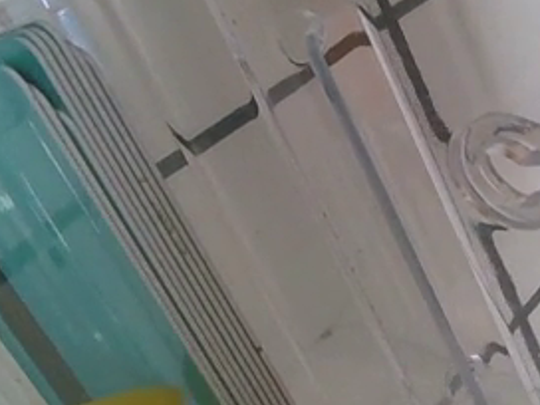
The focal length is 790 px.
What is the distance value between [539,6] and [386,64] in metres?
0.063

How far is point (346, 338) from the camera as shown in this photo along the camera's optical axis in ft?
0.649

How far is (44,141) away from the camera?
8.3 centimetres

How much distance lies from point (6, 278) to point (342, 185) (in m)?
0.103

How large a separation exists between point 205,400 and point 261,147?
9.3 cm

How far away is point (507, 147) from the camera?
0.732 ft

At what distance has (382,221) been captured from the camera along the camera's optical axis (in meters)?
0.201

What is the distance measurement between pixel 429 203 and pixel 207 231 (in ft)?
0.215

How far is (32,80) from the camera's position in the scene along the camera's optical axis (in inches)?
3.17

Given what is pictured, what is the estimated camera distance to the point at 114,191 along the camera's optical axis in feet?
0.277

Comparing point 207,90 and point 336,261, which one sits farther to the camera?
point 336,261

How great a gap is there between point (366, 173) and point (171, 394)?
11.3 cm

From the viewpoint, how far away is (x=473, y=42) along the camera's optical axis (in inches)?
8.40

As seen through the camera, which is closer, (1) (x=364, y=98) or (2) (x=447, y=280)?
(1) (x=364, y=98)

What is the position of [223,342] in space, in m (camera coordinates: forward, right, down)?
(0.093, -0.005, 0.016)

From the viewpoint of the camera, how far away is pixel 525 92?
22.5 centimetres

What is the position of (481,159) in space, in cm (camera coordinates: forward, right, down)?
(21.8, 6.0, -1.2)

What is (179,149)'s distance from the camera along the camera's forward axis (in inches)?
6.72

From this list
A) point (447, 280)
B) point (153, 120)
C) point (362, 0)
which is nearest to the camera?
point (153, 120)

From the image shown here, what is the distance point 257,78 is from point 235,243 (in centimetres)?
3.7

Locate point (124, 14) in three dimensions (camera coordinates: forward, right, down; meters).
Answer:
(0.161, -0.029, -0.038)

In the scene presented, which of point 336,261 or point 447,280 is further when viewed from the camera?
point 447,280

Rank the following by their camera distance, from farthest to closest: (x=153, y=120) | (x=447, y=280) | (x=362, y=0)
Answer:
(x=447, y=280) > (x=362, y=0) > (x=153, y=120)
